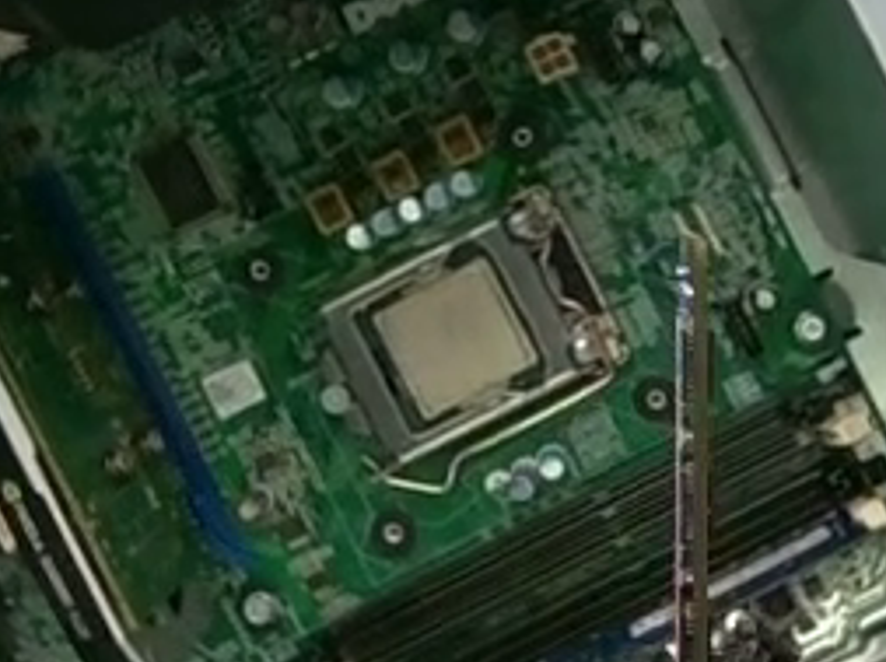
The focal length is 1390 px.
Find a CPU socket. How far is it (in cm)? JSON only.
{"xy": [488, 327], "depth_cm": 34.9}
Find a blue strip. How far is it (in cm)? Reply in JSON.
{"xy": [43, 183], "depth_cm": 34.5}
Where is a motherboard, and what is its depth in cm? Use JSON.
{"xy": [225, 352], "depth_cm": 35.3}
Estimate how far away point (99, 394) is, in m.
0.32
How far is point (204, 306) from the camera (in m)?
0.35
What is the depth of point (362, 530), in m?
0.35
